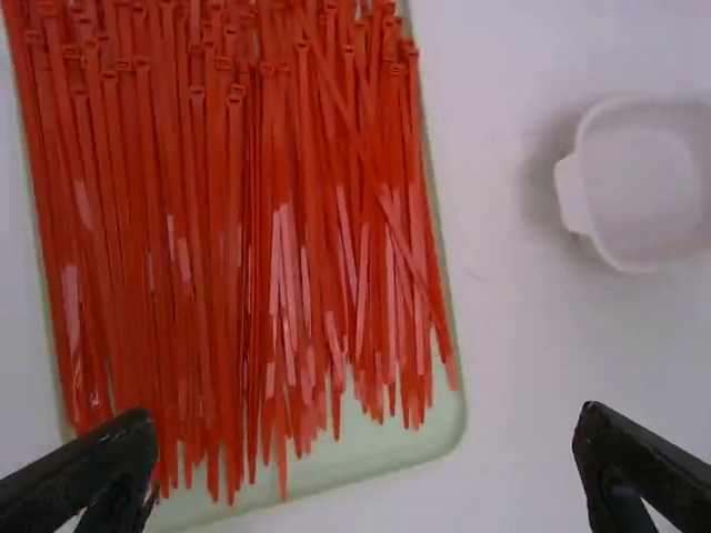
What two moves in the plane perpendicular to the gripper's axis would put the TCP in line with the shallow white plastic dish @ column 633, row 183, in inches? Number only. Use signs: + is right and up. [9.8, -1.2]
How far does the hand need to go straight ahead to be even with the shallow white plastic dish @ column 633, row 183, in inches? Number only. 12.7
